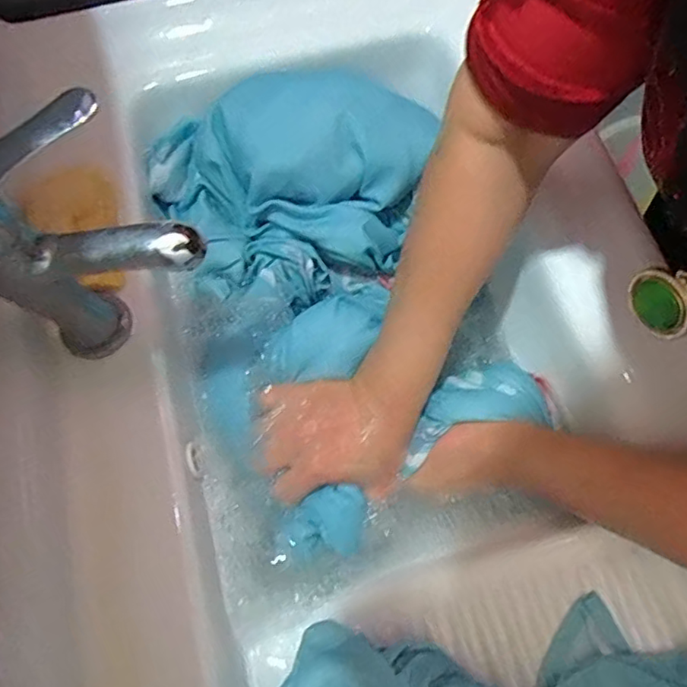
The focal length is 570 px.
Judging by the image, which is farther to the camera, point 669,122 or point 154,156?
point 154,156

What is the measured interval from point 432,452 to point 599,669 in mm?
170

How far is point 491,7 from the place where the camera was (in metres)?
0.304

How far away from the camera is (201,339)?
1.568ft

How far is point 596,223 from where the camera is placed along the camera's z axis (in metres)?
0.455

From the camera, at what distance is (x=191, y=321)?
0.480 meters

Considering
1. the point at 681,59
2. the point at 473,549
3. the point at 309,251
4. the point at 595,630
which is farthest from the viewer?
the point at 309,251

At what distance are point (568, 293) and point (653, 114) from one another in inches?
8.27

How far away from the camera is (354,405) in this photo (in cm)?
42.3

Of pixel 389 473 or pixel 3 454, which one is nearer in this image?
pixel 3 454

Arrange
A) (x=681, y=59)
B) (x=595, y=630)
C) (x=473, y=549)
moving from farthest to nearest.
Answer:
(x=473, y=549), (x=595, y=630), (x=681, y=59)

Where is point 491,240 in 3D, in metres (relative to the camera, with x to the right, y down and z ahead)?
(0.100, -0.070, 0.386)

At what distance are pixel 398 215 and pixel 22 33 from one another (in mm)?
366

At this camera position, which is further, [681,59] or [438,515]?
[438,515]

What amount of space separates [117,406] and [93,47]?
32.9 cm

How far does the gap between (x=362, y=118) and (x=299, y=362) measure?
0.204 m

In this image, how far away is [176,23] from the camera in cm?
52.2

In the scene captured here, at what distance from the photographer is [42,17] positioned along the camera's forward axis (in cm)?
50.6

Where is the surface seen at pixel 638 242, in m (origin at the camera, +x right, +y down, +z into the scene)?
(0.229, -0.079, 0.444)

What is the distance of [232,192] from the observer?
1.615 ft

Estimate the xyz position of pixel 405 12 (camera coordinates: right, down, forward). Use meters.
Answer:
(0.058, -0.311, 0.537)

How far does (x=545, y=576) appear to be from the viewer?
0.379 metres

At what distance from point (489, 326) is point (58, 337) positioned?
349 mm
